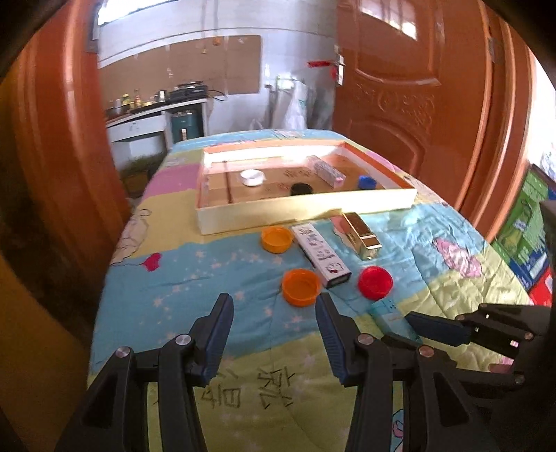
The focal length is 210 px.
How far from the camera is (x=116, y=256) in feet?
0.617

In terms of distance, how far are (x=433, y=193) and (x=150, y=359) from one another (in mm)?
478

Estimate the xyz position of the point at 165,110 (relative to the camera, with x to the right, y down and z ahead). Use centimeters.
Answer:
(-83.3, -100.1, 121.4)

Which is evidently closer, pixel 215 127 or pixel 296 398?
pixel 296 398

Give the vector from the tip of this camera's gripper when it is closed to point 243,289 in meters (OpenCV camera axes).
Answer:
(-0.027, 0.003, 0.040)

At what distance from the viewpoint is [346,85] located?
816 mm

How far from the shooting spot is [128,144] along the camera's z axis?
1.448 m

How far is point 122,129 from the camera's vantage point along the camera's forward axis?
1168 millimetres

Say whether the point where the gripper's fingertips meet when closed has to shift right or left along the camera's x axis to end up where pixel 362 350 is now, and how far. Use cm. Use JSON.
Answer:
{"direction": "right", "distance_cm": 3.4}

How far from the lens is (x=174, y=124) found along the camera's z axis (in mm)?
1394

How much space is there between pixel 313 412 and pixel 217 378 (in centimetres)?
6.5

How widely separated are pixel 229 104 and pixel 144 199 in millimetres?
1918

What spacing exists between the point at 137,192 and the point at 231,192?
1765 millimetres

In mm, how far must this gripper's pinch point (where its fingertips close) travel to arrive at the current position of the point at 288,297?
30

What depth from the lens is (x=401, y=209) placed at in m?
0.269

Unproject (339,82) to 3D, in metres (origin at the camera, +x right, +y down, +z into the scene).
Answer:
(0.335, -0.845, 0.855)

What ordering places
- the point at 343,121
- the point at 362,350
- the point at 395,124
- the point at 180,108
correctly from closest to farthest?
the point at 362,350 < the point at 395,124 < the point at 343,121 < the point at 180,108

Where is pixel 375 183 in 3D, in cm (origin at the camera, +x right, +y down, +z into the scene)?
(15.8, -9.6, 30.4)

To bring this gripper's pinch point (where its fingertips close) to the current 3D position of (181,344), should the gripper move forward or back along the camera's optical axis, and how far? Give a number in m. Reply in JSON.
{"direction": "back", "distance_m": 0.060}

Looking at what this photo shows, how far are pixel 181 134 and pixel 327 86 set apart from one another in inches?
48.53

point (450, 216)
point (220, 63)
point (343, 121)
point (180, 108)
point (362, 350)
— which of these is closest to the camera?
point (362, 350)

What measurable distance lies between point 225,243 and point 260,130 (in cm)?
54.8

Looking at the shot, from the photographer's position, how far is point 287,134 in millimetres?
579

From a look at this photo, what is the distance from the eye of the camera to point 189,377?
0.203 feet

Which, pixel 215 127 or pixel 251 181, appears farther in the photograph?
pixel 215 127

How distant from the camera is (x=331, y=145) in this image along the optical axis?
41.5 cm

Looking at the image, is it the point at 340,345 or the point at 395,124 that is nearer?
the point at 340,345
